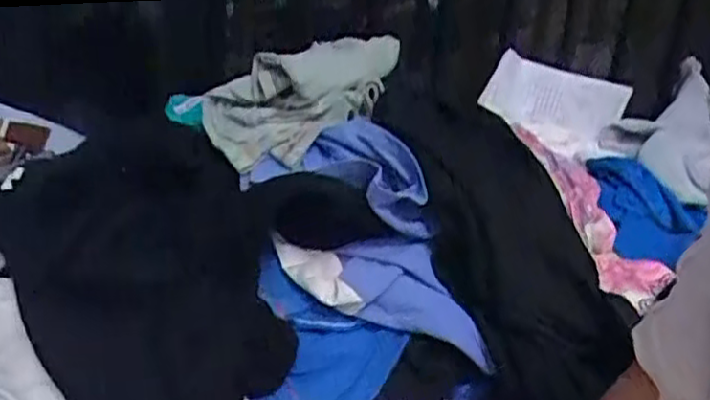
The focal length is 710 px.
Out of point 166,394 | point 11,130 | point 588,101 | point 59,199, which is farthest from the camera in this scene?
point 588,101

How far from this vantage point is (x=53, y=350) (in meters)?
0.584

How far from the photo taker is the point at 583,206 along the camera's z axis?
0.868 metres

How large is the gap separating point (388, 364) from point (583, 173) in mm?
430

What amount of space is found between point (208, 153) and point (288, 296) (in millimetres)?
173

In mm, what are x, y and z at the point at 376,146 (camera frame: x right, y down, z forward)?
(21, -52, 690)

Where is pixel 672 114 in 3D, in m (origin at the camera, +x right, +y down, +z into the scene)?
(0.464, -0.125, 1.035)

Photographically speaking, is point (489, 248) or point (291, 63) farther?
point (291, 63)

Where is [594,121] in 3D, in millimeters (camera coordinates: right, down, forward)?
(366, -121, 1081)

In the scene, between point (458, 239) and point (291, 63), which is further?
point (291, 63)

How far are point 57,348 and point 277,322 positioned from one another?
187mm

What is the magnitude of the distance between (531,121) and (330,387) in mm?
573

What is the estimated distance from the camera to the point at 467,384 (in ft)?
2.131

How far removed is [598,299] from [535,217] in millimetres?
100

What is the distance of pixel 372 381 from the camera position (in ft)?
2.110

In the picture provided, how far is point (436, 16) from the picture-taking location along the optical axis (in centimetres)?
98.1

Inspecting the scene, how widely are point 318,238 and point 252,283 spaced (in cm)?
7.7

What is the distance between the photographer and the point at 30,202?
0.676 meters

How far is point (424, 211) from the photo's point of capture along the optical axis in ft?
2.084

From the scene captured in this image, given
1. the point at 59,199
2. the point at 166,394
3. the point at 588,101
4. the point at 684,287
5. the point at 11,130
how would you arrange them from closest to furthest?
1. the point at 684,287
2. the point at 166,394
3. the point at 59,199
4. the point at 11,130
5. the point at 588,101

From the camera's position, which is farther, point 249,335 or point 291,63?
point 291,63

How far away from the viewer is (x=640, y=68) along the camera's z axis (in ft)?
3.608

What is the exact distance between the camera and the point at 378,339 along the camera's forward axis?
64.4cm
